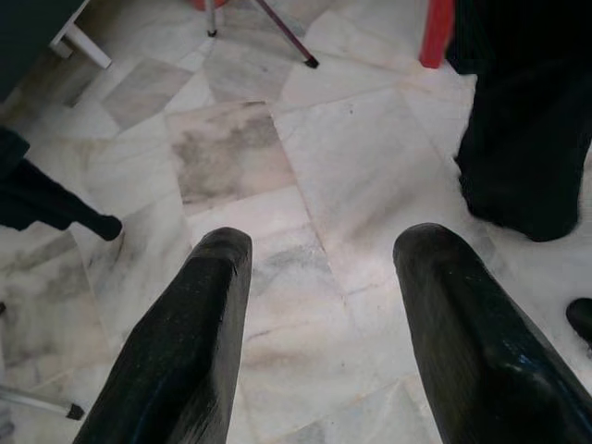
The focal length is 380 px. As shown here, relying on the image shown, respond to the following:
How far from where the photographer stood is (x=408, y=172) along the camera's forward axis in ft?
2.814

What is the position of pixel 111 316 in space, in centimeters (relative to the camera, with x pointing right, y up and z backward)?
(-47.2, -24.4, -93.3)

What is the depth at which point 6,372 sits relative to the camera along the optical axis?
0.972 m

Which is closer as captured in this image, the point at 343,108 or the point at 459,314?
the point at 459,314

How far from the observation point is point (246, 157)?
996mm

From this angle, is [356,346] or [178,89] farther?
[178,89]

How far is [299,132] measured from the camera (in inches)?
38.43

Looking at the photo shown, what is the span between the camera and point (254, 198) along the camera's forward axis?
943mm

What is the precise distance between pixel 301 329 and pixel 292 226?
0.785 feet

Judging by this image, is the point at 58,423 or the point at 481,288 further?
the point at 58,423

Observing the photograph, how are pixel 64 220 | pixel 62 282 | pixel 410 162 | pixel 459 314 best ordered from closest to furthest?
pixel 459 314, pixel 64 220, pixel 410 162, pixel 62 282

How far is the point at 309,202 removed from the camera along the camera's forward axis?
2.939 ft

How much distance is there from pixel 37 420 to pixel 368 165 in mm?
1007

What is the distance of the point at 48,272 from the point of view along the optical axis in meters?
1.057

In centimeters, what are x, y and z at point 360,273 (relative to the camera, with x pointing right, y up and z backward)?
(13.2, -11.4, -79.8)

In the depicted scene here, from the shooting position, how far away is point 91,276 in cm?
100.3

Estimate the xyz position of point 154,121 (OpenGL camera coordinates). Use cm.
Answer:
(-44.7, 30.7, -115.5)

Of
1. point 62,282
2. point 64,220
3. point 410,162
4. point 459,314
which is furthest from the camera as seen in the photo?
point 62,282

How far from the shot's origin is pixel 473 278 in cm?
6.9

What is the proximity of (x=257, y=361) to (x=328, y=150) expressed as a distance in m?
0.522

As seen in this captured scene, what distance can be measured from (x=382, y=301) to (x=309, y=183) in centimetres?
33.0

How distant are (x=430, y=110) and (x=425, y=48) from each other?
6.30 inches

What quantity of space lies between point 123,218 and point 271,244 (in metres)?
0.463
